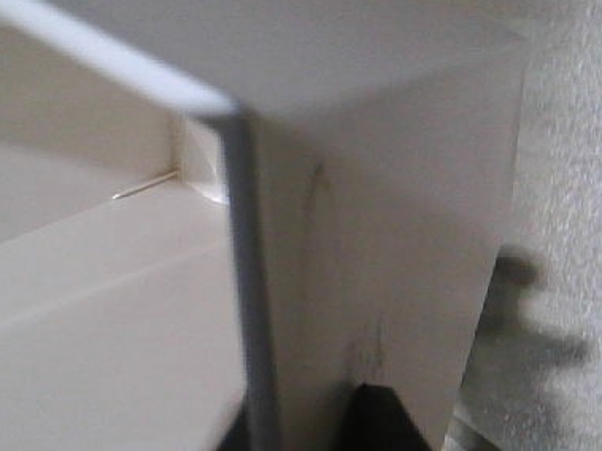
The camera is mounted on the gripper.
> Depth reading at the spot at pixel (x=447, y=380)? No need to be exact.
Approximately 10 inches.
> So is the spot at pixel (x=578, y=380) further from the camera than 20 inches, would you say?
Yes.
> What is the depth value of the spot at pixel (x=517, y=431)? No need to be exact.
Approximately 33 inches.
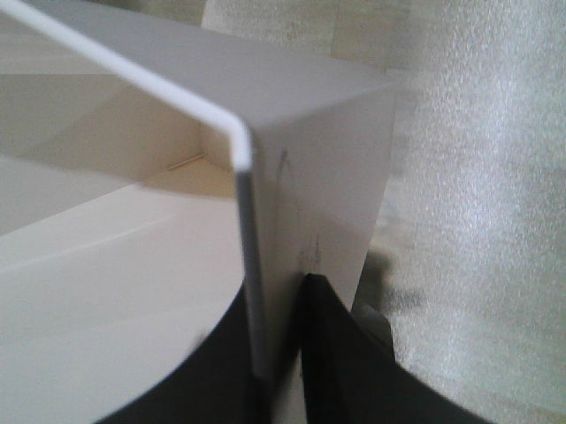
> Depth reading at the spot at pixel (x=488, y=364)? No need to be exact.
Approximately 34 inches.
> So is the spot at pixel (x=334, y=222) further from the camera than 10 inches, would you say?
No.
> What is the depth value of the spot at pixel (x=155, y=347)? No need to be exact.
Approximately 11 inches.
